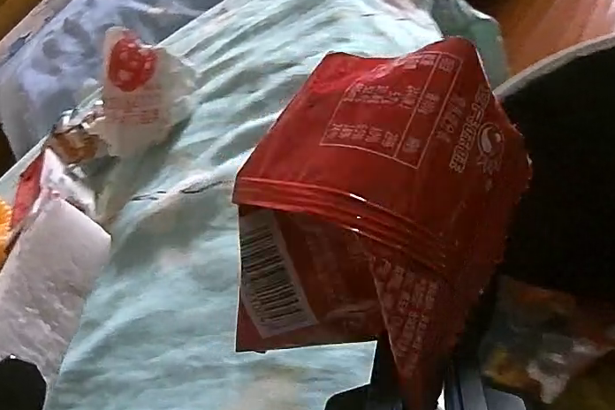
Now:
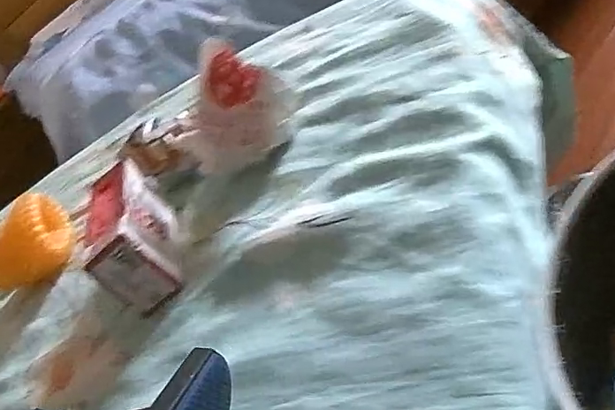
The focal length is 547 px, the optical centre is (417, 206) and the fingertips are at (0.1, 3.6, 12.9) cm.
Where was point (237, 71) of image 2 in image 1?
[136, 55]
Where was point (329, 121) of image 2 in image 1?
[224, 95]
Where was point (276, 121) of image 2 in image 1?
[172, 99]
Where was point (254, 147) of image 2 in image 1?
[154, 125]
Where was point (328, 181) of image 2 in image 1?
[214, 150]
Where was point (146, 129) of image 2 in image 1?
[66, 118]
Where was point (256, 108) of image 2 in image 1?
[153, 88]
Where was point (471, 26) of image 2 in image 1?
out of view
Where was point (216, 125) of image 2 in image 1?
[118, 108]
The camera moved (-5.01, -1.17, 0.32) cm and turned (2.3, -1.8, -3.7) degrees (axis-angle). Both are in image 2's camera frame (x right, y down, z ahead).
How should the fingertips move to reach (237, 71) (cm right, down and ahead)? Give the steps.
In image 1: (136, 55)
Lens distortion: too large to triangulate
Depth by eye ≈ 28.7 cm
Right of the camera ≈ -10.1 cm
Down from the camera ≈ -7.6 cm
From the fingertips = (right, down, depth) - fingertips = (-10.1, -7.6, 28.7) - (0.1, 3.6, 12.9) = (-10.2, -11.2, 15.8) cm
Between the fingers? no
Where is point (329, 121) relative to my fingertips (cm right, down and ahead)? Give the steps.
In image 1: (224, 95)
Lens distortion: too large to triangulate
Depth by eye ≈ 30.5 cm
Right of the camera = (x - centre x) × depth / focal length = (329 - 417) × 30.5 / 547 = -4.9 cm
Down from the camera = (y - centre y) × depth / focal length = (121 - 206) × 30.5 / 547 = -4.7 cm
From the fingertips = (right, down, depth) - fingertips = (-4.9, -4.7, 30.5) - (0.1, 3.6, 12.9) = (-5.0, -8.3, 17.6) cm
Between the fingers? no
